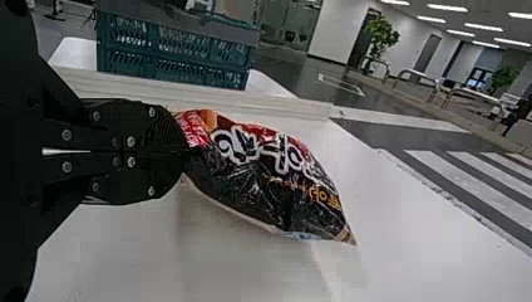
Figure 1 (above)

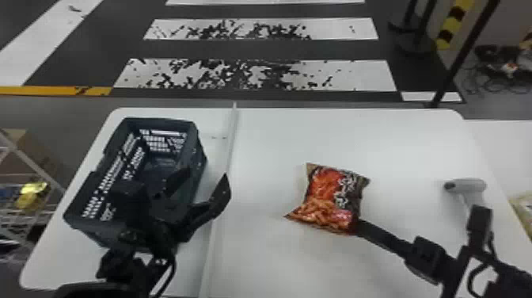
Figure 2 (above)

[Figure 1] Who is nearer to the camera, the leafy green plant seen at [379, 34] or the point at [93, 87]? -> the point at [93, 87]
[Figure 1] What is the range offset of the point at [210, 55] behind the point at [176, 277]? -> 0.36m
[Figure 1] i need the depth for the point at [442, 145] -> 3.89m
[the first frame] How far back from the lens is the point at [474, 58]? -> 9.65m
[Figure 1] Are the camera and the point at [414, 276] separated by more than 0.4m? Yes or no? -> no
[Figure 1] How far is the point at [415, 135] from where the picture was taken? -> 4.04m
